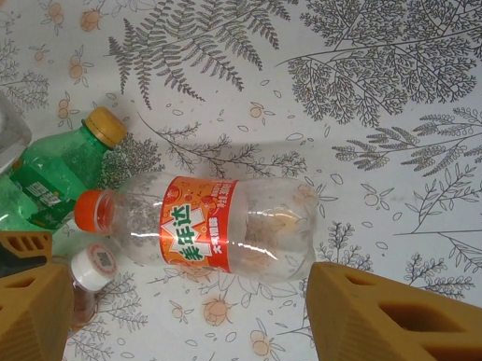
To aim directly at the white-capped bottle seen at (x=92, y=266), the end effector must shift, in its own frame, down.
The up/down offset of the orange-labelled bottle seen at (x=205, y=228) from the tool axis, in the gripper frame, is 0.060 m down.
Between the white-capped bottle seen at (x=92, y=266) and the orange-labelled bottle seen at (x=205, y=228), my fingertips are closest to the orange-labelled bottle.
